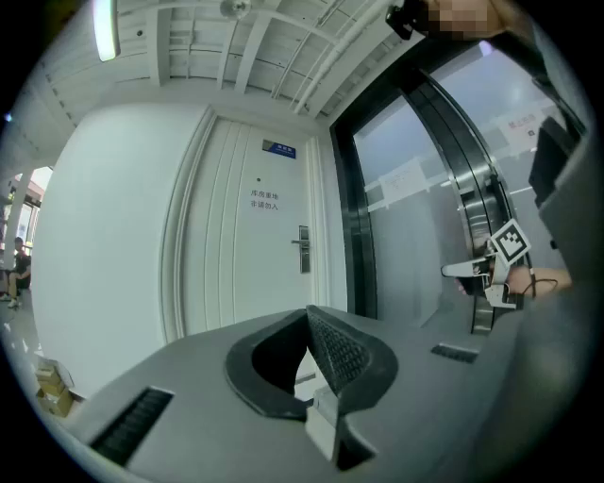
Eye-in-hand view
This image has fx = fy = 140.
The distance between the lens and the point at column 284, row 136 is 112.9 centimeters.
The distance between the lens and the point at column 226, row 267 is 72.6 centimeters.
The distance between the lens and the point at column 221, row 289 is 68.9 centimeters.
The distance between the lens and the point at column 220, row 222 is 75.4 centimeters.
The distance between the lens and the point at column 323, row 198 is 112.5 centimeters.
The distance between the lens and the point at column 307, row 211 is 108.0 centimeters.
